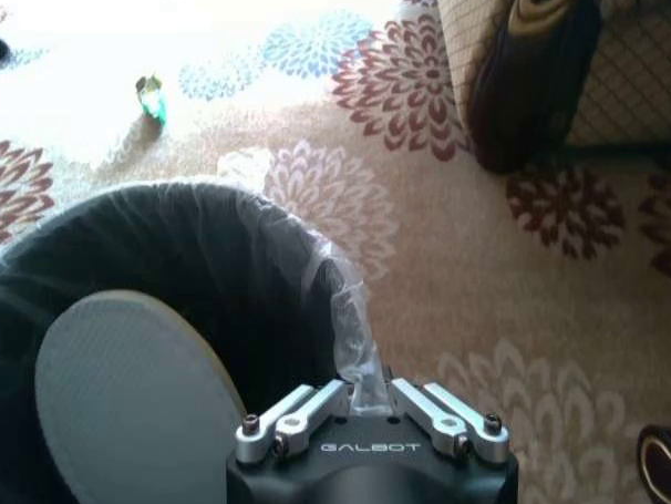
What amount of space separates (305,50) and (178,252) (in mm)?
1020

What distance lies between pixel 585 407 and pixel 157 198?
0.575 metres

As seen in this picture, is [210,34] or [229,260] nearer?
[229,260]

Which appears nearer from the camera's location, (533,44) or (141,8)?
(533,44)

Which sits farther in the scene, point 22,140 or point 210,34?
point 210,34

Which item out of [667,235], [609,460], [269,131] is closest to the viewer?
[609,460]

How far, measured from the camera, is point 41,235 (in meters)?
0.208

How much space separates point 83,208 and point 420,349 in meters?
0.478

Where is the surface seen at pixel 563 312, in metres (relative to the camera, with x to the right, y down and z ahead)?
(0.373, 0.075, 0.582)

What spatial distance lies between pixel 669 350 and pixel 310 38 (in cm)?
106.9

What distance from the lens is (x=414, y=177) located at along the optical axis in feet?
2.570

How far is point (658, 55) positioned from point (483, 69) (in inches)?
11.09

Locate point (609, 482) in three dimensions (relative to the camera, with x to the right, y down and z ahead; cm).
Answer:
(35.0, 22.1, 45.0)

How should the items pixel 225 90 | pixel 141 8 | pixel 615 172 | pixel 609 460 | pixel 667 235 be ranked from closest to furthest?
pixel 609 460
pixel 667 235
pixel 615 172
pixel 225 90
pixel 141 8

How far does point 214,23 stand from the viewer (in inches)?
51.36

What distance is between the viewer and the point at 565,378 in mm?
527

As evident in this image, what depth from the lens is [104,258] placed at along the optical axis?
0.217 meters

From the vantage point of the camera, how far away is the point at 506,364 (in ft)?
1.792

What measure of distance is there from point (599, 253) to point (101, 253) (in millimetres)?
743

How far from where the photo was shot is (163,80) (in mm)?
1123

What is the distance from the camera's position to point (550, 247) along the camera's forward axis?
65.2cm

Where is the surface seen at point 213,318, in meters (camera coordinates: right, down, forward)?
(-0.083, 0.034, 0.246)

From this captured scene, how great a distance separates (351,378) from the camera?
16.8 centimetres
